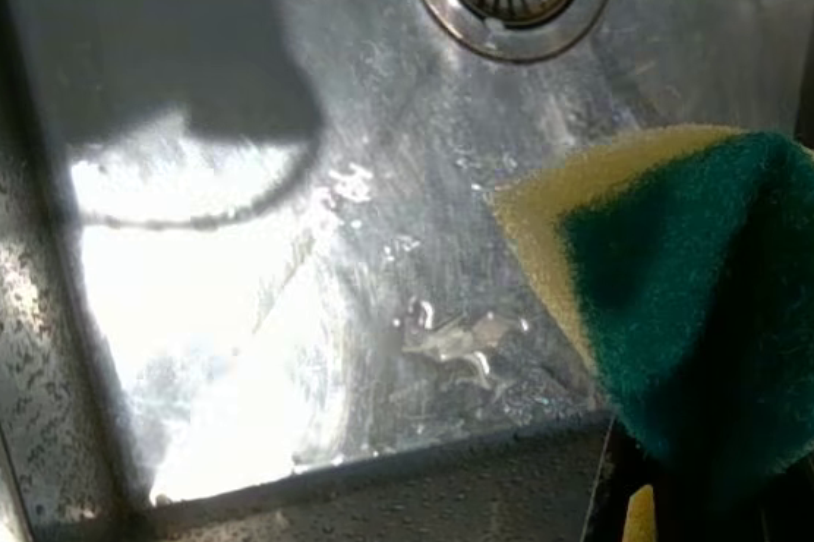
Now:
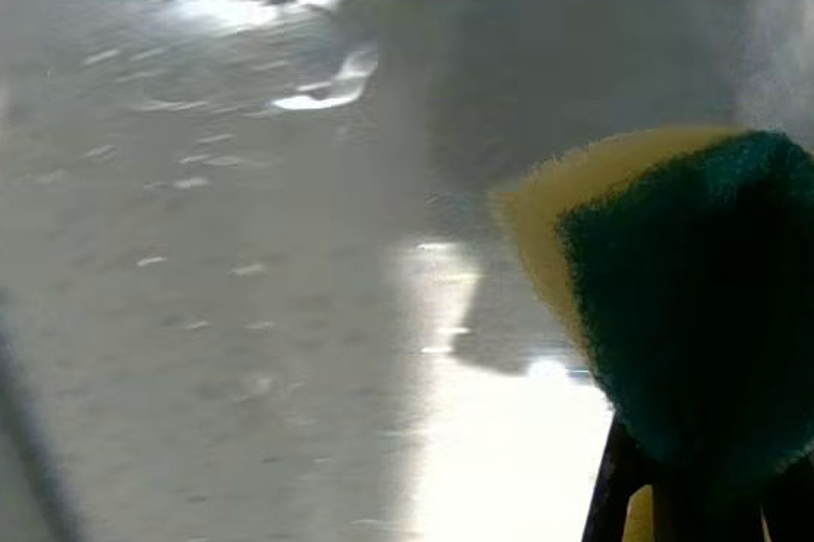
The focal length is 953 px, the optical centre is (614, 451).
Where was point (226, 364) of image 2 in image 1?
out of view
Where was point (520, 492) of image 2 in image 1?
out of view
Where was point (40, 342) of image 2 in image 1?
out of view
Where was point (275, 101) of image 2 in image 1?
out of view
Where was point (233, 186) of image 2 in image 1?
out of view
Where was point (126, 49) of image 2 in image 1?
out of view
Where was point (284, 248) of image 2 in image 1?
out of view
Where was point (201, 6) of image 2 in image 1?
out of view
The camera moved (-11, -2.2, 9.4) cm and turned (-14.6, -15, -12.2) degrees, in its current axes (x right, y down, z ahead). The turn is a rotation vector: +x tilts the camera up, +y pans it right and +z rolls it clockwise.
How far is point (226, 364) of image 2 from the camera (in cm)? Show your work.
In image 1: out of view, so can't triangulate
Depth ≈ 20.4 cm
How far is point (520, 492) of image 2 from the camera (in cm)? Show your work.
In image 1: out of view, so can't triangulate
Depth ≈ 23.7 cm
